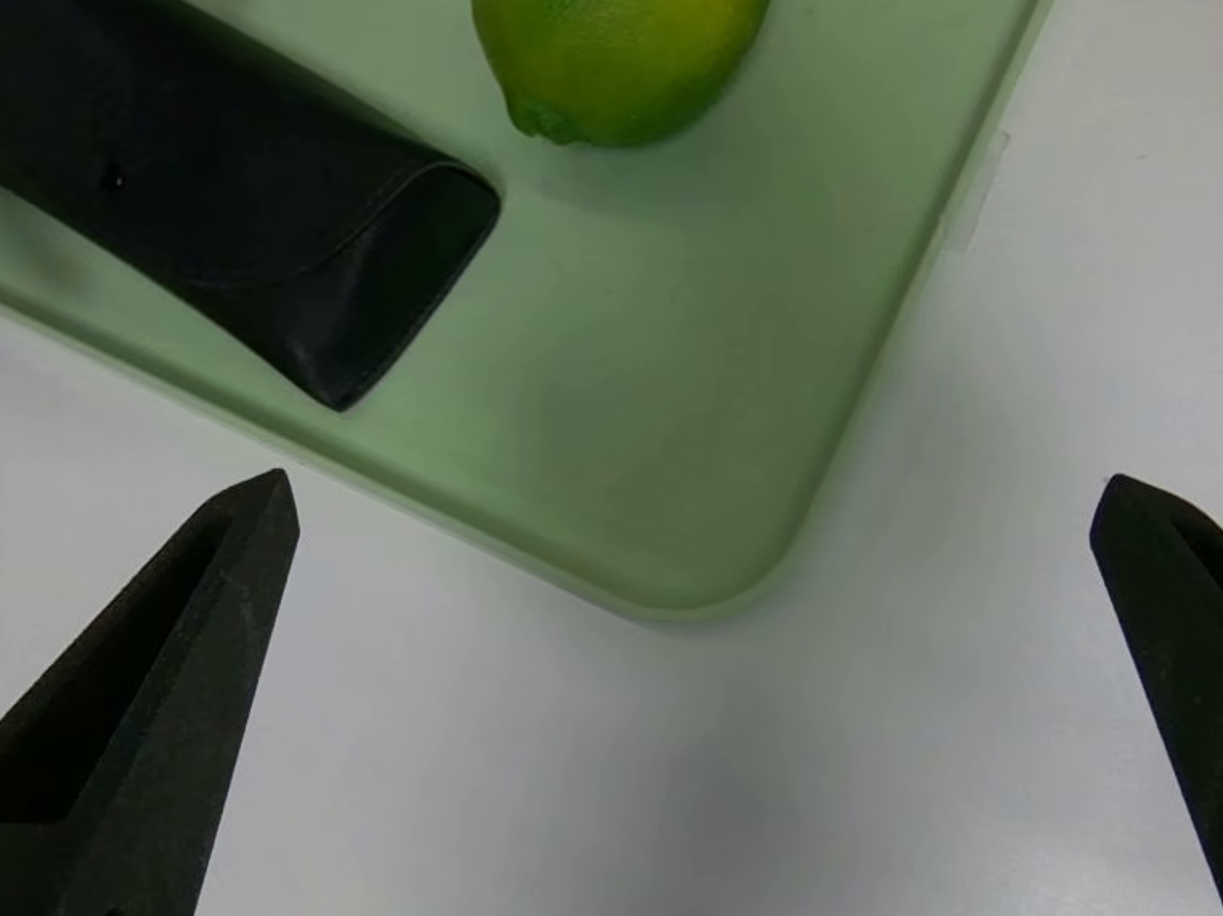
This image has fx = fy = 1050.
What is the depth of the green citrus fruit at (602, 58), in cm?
23.6
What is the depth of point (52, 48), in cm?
27.7
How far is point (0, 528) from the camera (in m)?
0.32
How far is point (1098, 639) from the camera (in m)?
0.23
